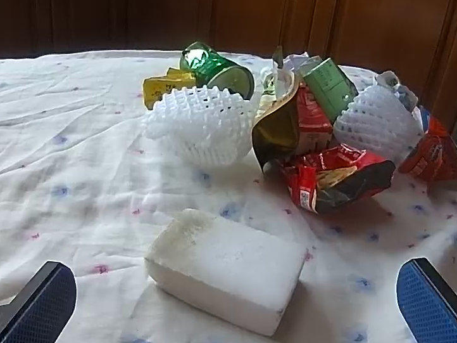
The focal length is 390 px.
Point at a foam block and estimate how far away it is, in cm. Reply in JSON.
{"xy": [225, 271], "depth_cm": 19.4}
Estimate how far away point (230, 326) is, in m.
0.195
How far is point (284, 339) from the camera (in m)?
0.191
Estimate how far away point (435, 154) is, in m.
0.306
